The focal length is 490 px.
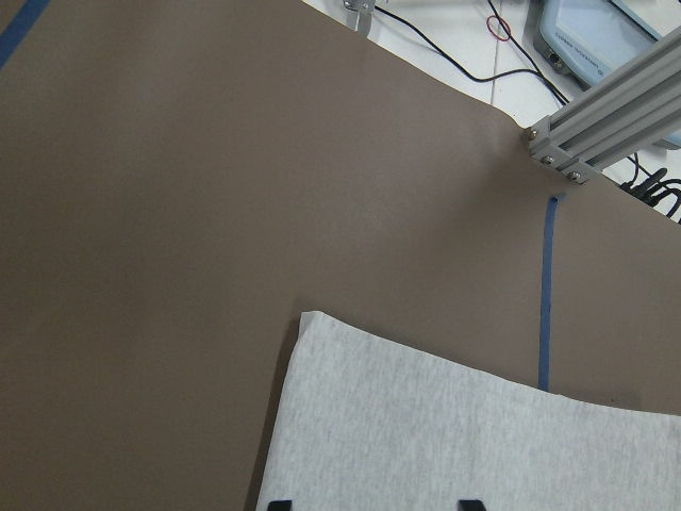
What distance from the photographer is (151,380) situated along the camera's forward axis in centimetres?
24.9

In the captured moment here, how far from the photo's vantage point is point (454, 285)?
0.355 m

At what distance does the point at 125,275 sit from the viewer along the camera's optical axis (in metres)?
0.260

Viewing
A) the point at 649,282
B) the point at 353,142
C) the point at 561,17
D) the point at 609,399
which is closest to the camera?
the point at 353,142

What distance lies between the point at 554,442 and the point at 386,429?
0.448ft

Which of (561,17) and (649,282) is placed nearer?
(649,282)

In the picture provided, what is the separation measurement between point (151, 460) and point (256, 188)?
163mm

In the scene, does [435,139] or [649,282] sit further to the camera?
[649,282]

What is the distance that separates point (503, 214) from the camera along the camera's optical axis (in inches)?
15.79

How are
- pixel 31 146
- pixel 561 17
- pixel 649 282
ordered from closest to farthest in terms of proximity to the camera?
1. pixel 31 146
2. pixel 649 282
3. pixel 561 17

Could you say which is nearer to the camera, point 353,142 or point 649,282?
point 353,142

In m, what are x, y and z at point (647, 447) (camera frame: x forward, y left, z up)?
(0.387, -0.241, -0.149)

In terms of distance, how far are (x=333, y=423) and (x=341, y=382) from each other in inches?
0.91

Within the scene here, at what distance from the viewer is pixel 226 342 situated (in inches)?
10.69

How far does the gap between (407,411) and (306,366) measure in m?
0.072

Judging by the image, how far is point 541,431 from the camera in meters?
0.345

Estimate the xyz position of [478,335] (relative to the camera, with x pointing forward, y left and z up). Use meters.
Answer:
(0.350, -0.097, -0.055)

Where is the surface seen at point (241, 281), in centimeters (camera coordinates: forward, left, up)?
(28.7, 5.8, -1.3)

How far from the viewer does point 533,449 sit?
0.338 m

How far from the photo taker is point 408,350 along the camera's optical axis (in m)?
0.318

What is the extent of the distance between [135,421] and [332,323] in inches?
4.63

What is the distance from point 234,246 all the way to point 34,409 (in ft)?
0.417

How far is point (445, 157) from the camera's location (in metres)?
0.394
